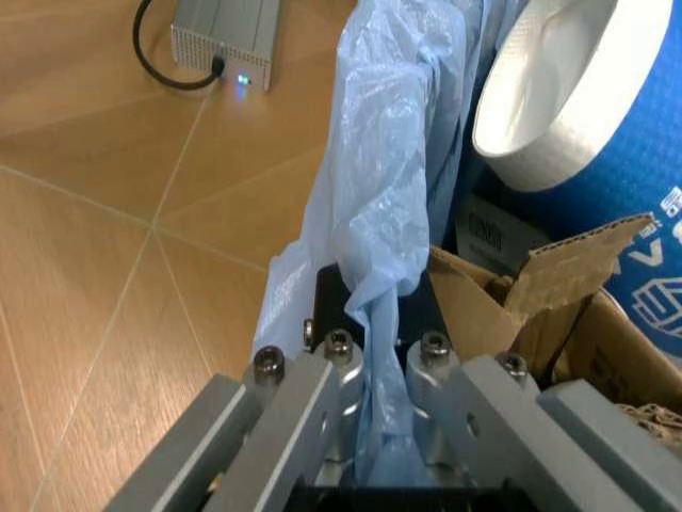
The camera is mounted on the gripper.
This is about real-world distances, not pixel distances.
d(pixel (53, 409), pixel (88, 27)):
39.4 cm
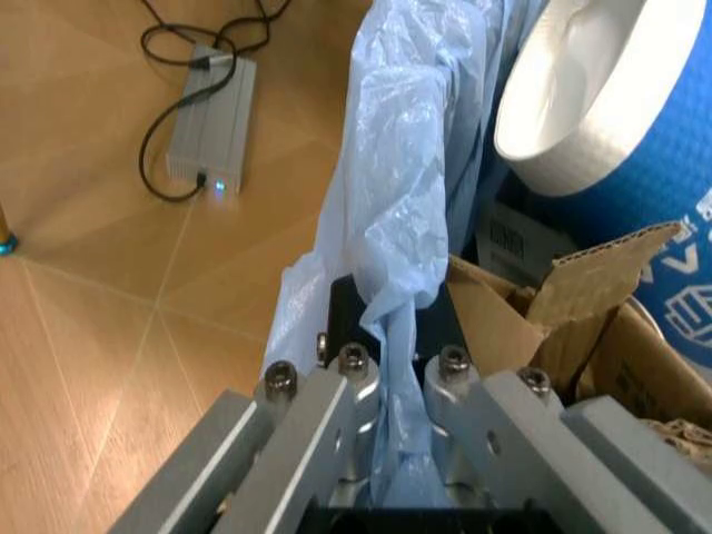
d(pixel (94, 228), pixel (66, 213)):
5.0 cm
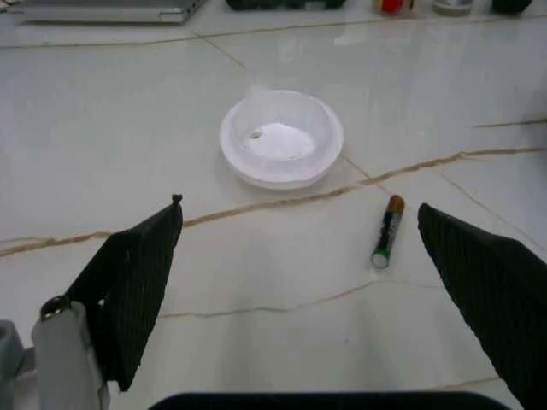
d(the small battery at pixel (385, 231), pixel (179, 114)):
21.2 cm
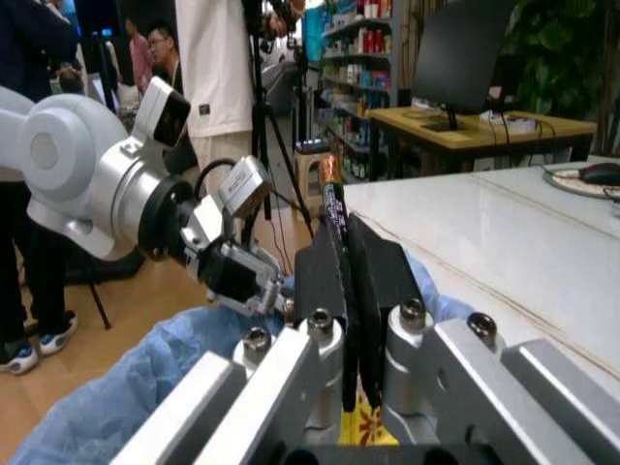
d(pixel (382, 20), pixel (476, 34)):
175.0 cm
